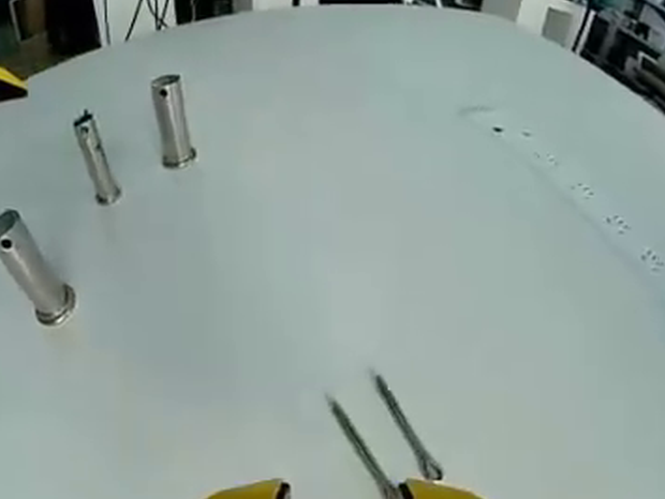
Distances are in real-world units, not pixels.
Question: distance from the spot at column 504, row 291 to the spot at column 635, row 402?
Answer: 10.7 centimeters

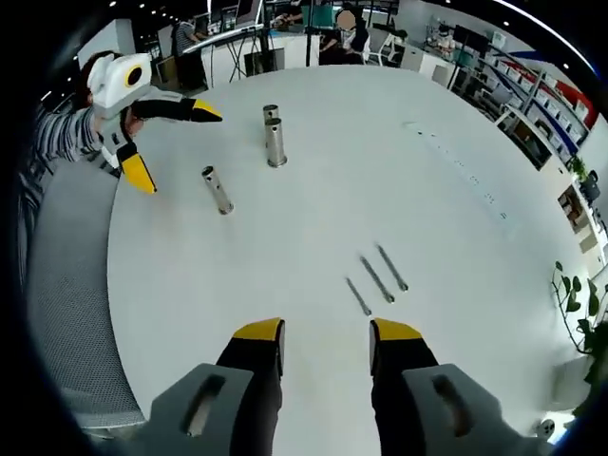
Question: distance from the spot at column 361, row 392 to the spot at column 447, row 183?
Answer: 30.3 centimeters

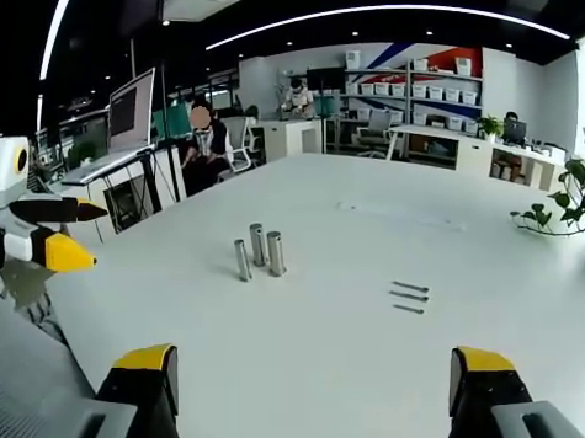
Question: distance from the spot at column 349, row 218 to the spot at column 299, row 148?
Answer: 352.8 centimeters

